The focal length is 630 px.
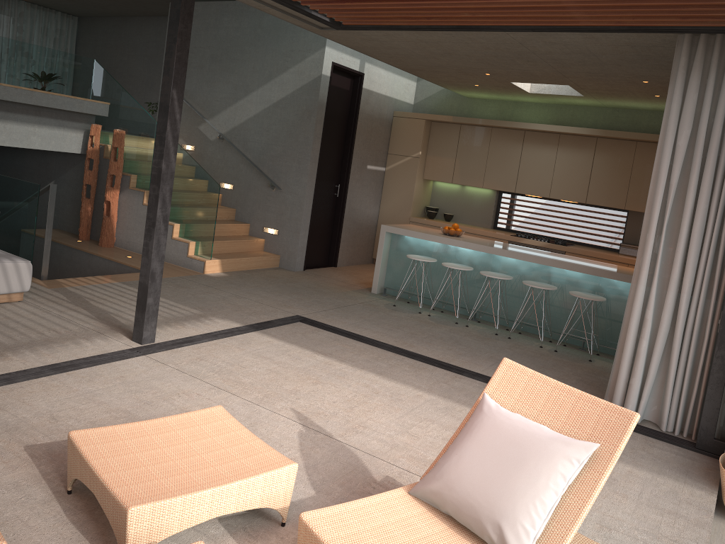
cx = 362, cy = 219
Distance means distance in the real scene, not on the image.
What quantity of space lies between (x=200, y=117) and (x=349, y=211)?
2779 millimetres

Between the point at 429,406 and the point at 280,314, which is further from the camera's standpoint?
the point at 280,314

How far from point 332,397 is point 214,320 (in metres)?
1.85

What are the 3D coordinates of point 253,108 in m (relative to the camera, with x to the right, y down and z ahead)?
(-1.61, -1.64, 9.25)

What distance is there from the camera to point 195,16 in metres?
9.93

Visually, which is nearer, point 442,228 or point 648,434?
point 648,434

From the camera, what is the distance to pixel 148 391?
13.3ft

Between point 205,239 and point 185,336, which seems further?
point 205,239

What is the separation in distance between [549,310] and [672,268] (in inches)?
95.2

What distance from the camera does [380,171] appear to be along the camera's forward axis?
1029cm

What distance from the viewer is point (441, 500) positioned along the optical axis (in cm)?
257

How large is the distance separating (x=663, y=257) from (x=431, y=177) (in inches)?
222

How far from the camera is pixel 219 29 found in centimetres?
963

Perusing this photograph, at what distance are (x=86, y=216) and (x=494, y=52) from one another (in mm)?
6016

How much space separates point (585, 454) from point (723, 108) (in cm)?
311

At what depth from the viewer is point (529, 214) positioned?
9.87 metres

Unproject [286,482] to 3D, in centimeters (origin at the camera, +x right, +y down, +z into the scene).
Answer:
(-34, 116, 277)

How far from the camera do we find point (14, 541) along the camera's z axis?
2.45 metres

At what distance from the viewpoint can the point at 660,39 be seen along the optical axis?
16.3 ft

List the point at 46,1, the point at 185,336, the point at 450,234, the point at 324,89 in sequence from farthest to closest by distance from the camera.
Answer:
the point at 46,1 > the point at 324,89 > the point at 450,234 > the point at 185,336

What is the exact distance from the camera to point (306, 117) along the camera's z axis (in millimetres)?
8725

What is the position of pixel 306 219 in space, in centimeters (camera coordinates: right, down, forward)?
(-79, 0, 883)

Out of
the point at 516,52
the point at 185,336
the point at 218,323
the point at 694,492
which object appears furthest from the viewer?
the point at 516,52
